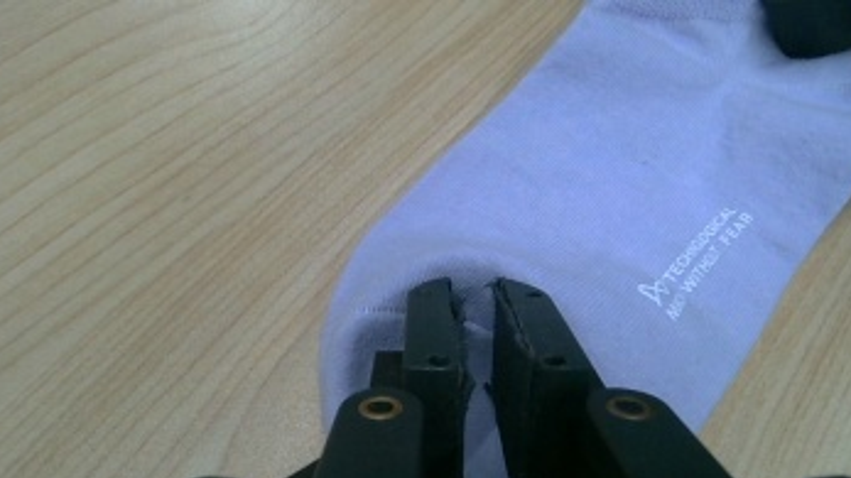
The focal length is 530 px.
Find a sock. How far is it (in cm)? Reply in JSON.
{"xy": [646, 189], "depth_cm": 12.2}
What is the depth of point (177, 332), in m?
0.119
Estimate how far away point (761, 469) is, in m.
0.112
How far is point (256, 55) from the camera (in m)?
0.153
